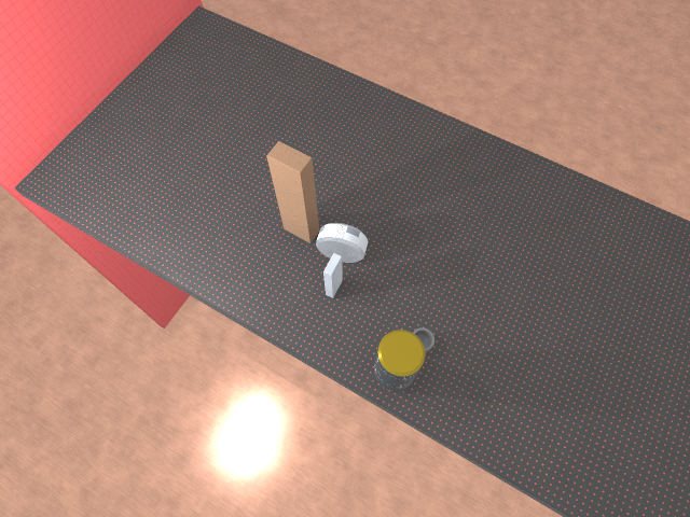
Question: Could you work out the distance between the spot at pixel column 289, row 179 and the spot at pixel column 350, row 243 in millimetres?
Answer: 153 millimeters

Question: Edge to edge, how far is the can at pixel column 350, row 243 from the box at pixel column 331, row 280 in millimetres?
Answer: 30 millimeters

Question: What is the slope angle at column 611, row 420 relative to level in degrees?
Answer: 0 degrees

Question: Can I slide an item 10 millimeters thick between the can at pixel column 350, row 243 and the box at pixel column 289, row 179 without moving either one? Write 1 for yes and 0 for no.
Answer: 1

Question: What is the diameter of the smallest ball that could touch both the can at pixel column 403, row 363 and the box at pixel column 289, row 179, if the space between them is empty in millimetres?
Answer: 236 millimeters

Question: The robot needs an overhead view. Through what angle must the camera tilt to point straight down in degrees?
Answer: 25 degrees

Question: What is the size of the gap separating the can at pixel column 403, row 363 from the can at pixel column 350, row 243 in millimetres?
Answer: 156 millimeters

